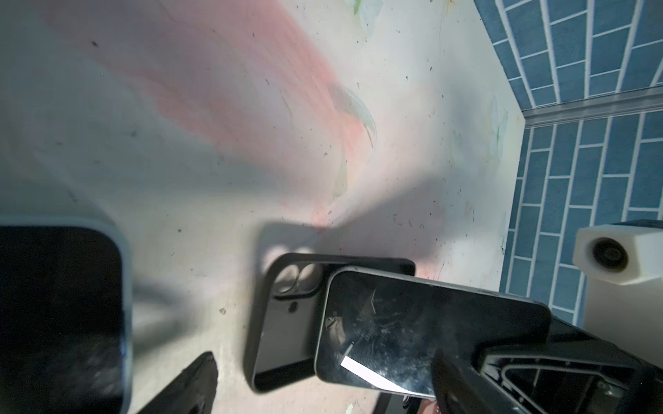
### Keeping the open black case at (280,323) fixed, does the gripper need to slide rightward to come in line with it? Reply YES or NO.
NO.

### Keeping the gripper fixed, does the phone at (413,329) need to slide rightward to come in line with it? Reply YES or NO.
NO.

